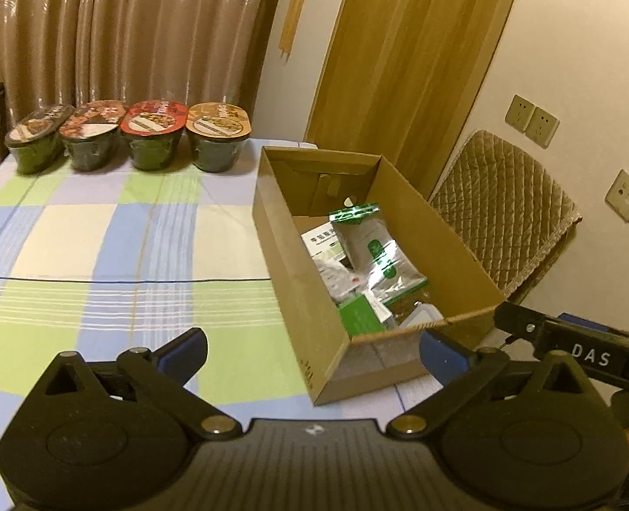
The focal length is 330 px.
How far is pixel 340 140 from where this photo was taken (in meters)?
0.835

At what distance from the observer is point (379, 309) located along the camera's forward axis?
35.1cm

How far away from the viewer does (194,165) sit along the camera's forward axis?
1.995 feet

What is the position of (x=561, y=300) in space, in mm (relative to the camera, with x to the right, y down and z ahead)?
(609, 112, 629)

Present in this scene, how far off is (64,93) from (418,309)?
1635mm

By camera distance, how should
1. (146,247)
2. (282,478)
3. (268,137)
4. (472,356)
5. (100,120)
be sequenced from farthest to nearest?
(268,137), (100,120), (146,247), (472,356), (282,478)

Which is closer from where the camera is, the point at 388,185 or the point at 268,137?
the point at 388,185

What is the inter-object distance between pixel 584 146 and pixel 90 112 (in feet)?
3.603

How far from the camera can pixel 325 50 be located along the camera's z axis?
0.674 m

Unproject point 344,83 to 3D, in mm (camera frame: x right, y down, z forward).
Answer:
(73, -421, 721)

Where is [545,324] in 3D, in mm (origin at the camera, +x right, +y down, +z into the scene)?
(123, 37, 139)

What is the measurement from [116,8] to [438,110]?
4.611 ft

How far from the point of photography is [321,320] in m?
0.281

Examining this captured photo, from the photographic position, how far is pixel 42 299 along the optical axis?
1.010ft

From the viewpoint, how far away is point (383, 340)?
0.826 ft

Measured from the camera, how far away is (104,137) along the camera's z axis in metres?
0.479

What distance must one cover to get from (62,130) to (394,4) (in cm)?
77.2

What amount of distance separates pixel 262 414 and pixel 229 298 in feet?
0.515

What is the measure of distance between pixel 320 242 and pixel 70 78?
145.8cm

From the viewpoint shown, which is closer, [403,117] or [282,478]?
[282,478]

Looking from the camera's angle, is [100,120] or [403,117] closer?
[100,120]

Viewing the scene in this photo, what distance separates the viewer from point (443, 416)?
62 millimetres

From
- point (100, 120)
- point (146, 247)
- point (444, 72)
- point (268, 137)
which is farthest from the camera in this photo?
point (268, 137)
